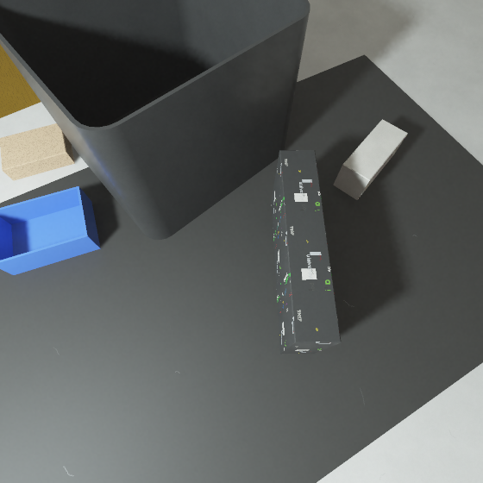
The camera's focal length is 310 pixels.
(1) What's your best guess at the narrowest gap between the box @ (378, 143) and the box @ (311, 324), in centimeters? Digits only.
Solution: 5
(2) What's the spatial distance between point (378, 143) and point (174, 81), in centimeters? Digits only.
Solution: 27
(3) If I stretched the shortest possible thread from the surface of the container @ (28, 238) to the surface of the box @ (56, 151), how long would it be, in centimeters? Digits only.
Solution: 6
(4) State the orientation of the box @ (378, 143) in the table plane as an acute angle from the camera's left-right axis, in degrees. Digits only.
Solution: 50
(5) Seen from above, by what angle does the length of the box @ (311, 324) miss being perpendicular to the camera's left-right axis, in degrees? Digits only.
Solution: 1
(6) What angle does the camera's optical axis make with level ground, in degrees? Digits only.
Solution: 66
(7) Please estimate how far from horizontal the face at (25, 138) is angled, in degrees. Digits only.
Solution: 0
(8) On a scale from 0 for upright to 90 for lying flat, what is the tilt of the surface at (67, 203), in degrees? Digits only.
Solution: 0
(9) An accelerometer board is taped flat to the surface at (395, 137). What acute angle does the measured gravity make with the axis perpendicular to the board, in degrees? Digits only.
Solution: 1
